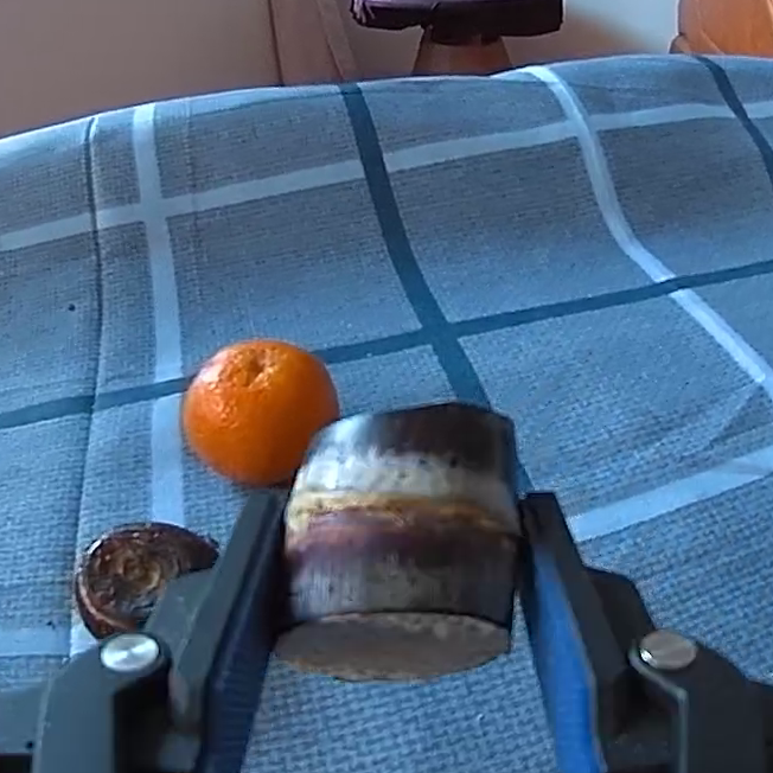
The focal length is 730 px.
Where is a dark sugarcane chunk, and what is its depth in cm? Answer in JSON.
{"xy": [401, 538], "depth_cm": 9.6}
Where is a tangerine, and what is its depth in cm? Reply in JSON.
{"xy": [261, 408], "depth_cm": 20.4}
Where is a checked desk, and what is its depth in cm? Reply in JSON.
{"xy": [658, 372], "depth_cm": 24.7}
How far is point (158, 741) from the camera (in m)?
0.067
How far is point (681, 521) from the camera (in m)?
0.194
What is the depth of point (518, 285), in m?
0.303
